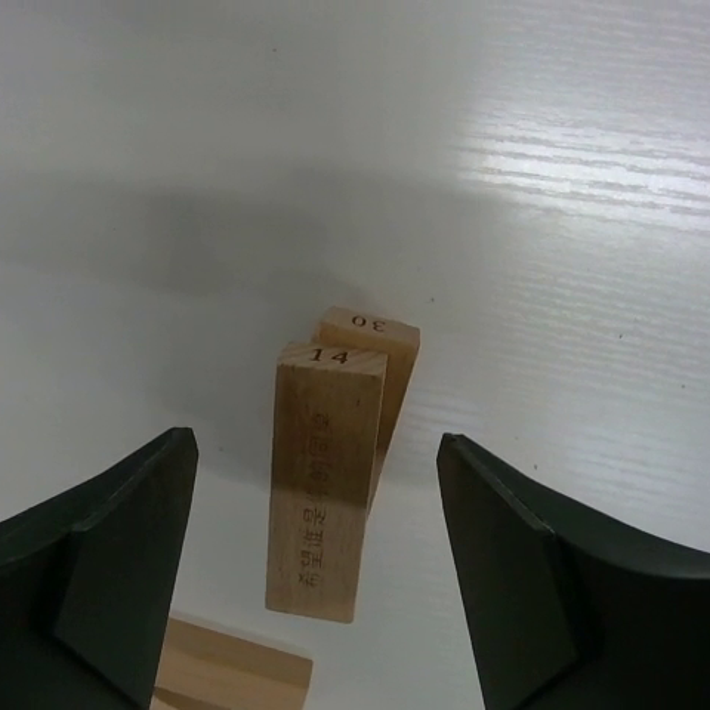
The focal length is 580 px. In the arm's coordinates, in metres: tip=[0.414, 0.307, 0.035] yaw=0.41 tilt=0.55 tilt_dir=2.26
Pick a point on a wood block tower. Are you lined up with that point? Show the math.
Wood block tower: pixel (321, 518)
Spot straight below the gripper: (311, 446)
Offset right in the image ≈ 0.003 m
Offset up in the image ≈ -0.015 m
Image right, in the arm's axes = (cos(yaw), sin(yaw)) = (cos(0.41), sin(0.41)) = (0.917, 0.399)
Image up, in the arm's axes = (-sin(yaw), cos(yaw)) = (-0.399, 0.917)
Move = offset right * image right + offset up * image up = 0.003 * (0.917, 0.399) + (-0.015) * (-0.399, 0.917) = (0.009, -0.013) m
Goal = tip + move = (0.414, 0.307) + (0.009, -0.013) = (0.423, 0.294) m
Distance to move = sqrt(0.009^2 + (-0.013)^2) = 0.016 m
Lined up (within 0.02 m)? 0.016 < 0.02, so yes
